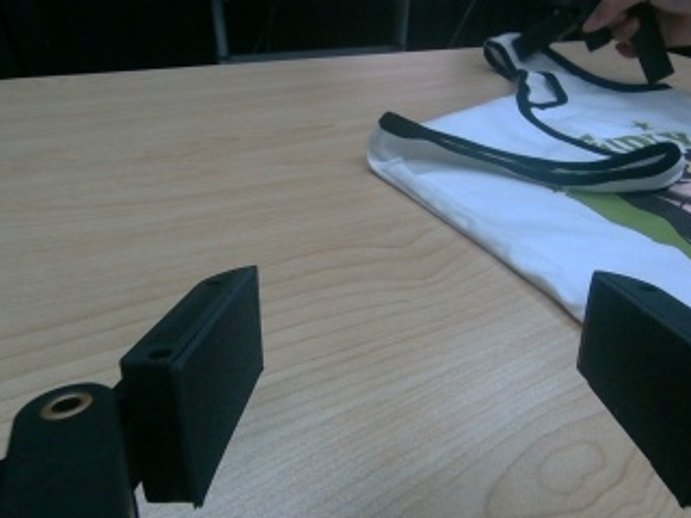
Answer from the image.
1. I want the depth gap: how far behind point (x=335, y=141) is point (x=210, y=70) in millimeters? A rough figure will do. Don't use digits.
One hundred thirty-nine millimetres.
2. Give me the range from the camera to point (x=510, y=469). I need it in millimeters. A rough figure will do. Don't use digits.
One hundred thirty-five millimetres.
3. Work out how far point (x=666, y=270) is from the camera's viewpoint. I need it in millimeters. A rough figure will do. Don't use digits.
Two hundred ten millimetres.
